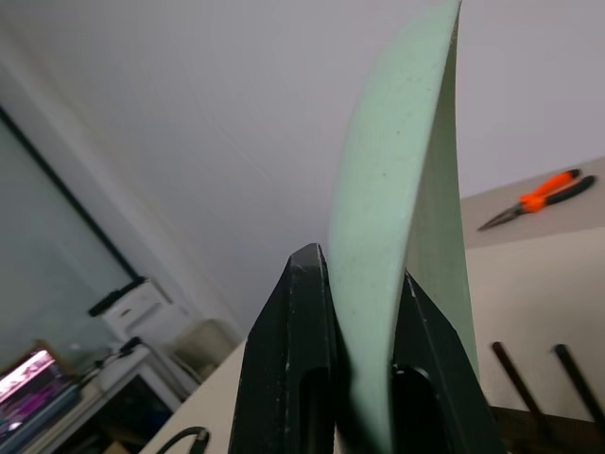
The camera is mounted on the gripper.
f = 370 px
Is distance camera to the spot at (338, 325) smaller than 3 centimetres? No
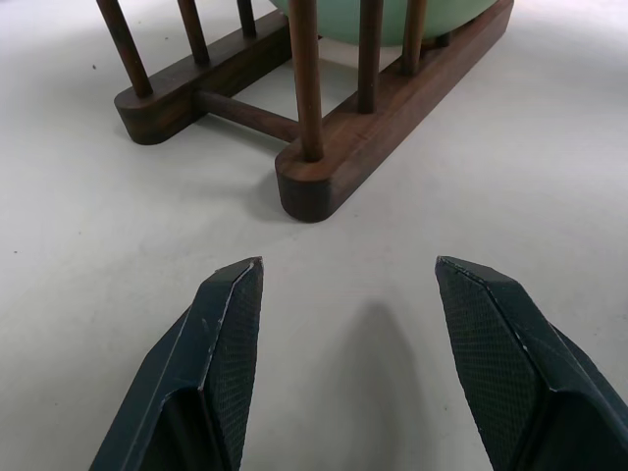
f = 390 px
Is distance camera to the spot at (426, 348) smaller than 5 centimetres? No
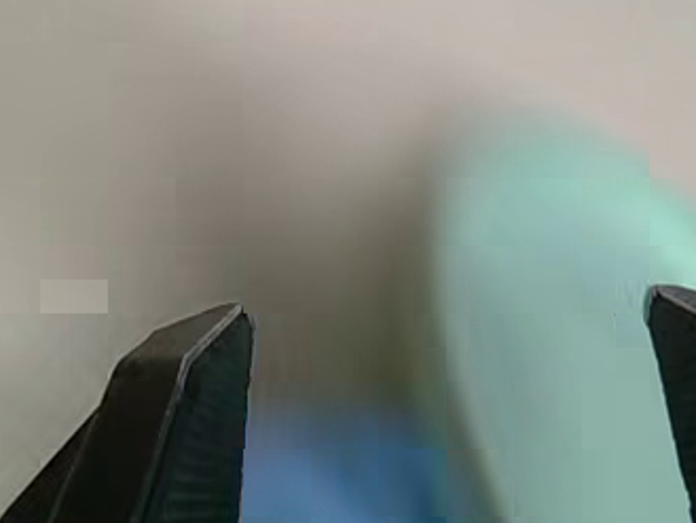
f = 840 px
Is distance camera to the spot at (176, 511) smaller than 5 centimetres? No
